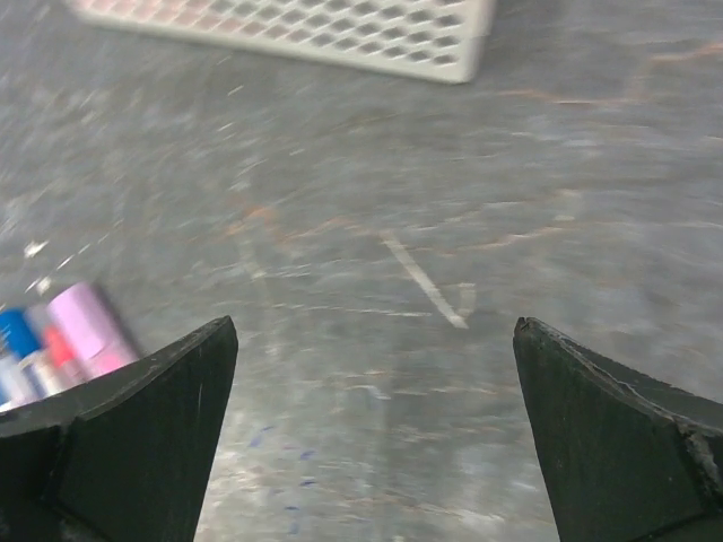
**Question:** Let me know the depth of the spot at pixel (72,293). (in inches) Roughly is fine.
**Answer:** 11 in.

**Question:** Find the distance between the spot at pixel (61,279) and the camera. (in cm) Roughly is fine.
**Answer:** 29 cm.

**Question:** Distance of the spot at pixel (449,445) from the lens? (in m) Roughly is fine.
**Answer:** 0.24 m.

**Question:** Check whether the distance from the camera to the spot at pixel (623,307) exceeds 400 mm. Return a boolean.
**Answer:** False

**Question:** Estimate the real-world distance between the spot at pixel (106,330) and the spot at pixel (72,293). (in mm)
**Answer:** 29 mm.

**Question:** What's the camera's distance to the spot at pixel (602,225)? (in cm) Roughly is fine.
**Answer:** 27 cm.

